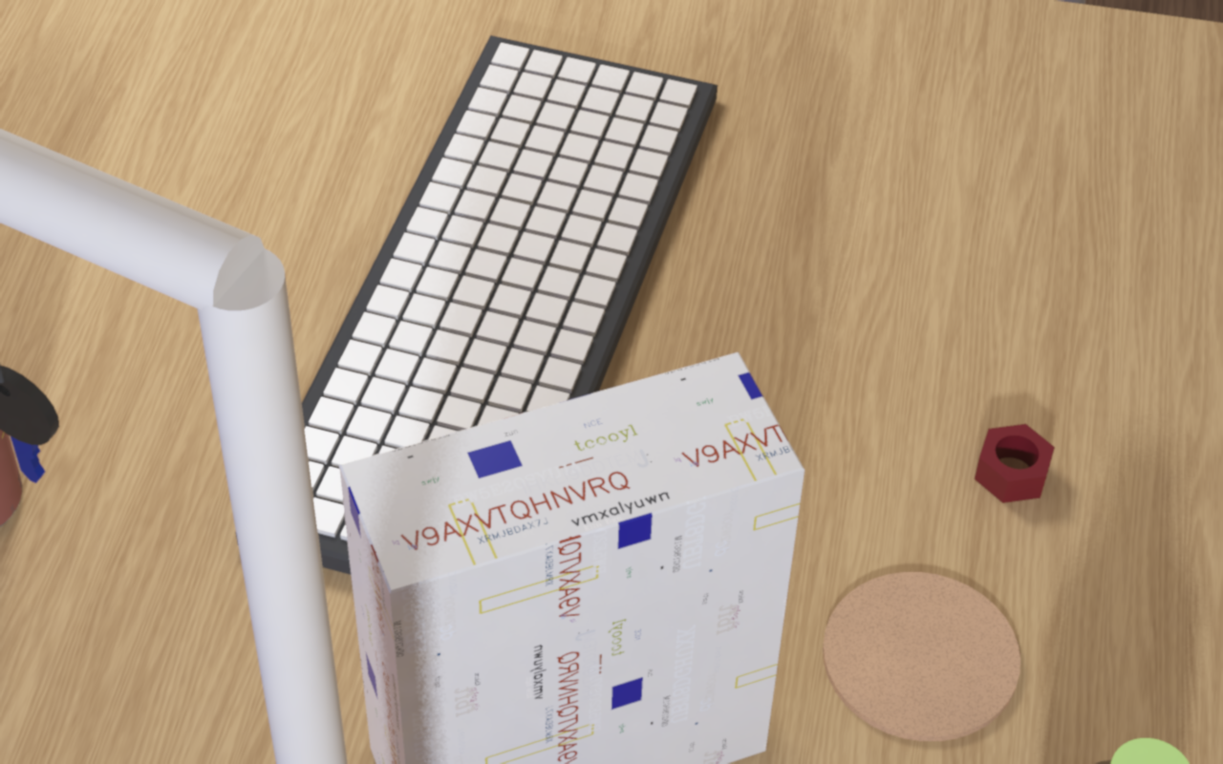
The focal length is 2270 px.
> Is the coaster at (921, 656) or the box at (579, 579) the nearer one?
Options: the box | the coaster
the box
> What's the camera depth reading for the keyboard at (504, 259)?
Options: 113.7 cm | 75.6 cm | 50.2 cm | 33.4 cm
113.7 cm
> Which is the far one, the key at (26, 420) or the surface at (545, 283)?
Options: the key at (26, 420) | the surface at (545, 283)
the surface at (545, 283)
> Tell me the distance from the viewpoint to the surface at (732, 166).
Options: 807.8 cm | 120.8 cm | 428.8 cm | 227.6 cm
120.8 cm
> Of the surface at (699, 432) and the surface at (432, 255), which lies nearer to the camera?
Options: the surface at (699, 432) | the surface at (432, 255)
the surface at (699, 432)
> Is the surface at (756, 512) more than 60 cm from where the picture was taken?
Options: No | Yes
Yes
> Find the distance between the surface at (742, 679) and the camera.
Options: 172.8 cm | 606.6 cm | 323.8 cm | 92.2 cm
92.2 cm
